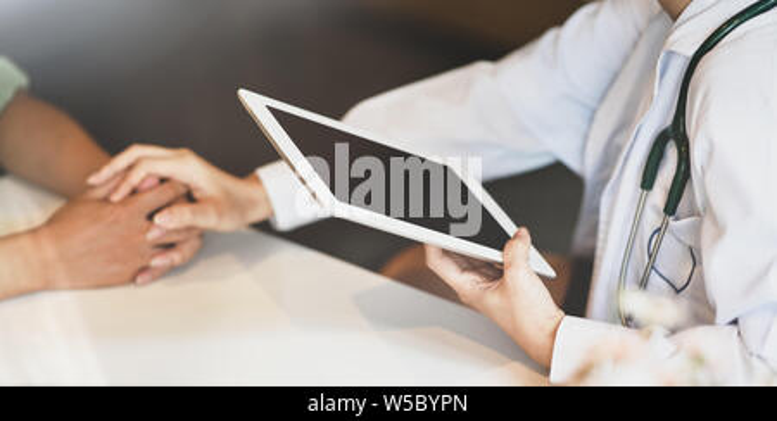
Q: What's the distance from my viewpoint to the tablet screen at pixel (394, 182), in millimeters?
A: 987 mm
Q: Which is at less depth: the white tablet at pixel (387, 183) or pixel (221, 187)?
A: The white tablet at pixel (387, 183)
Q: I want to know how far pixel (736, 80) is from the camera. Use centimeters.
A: 94.9 cm
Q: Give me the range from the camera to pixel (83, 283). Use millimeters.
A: 1113 mm
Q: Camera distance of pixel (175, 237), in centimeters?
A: 114.7 cm
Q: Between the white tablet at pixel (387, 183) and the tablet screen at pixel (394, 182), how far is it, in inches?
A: 0.6 in
